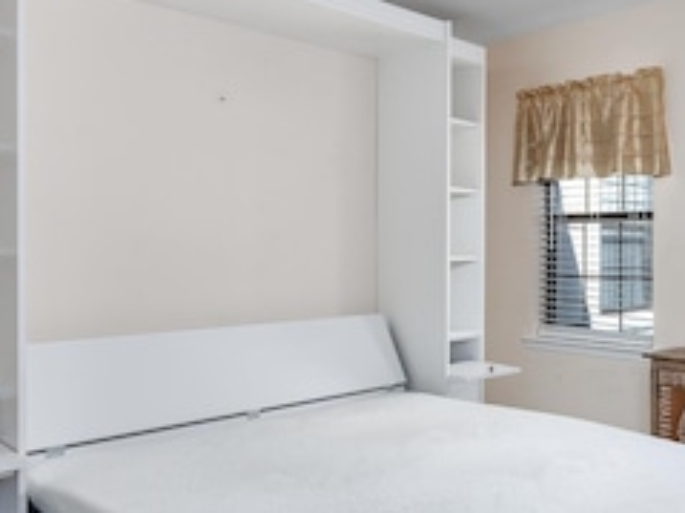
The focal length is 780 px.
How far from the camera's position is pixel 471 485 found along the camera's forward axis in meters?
2.26

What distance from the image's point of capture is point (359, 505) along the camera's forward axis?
2179 millimetres

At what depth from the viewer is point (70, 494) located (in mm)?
2563

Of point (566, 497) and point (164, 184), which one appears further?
point (164, 184)

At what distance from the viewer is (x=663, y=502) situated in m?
1.89

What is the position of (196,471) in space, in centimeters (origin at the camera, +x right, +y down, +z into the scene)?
(-42, 67, 265)

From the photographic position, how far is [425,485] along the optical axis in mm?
2309

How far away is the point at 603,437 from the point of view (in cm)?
264

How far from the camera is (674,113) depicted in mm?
3591

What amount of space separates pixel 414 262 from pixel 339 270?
1.29ft

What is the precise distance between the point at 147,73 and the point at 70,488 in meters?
1.76

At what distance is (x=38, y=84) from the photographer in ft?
11.0

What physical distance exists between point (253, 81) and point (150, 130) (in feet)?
1.77

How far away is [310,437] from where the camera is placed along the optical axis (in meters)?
3.01

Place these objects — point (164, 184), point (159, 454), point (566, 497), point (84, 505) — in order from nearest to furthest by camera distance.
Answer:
point (566, 497)
point (84, 505)
point (159, 454)
point (164, 184)

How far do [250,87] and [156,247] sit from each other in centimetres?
85

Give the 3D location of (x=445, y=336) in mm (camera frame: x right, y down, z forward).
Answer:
(519, 395, 3824)

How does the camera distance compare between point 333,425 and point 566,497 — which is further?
point 333,425

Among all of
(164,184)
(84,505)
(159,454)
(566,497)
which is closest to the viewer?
(566,497)

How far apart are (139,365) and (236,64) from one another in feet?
4.59

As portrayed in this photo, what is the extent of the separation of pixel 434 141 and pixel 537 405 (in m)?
1.64

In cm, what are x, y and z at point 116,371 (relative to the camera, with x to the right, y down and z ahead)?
(-80, 44, 331)

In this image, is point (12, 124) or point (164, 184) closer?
point (12, 124)
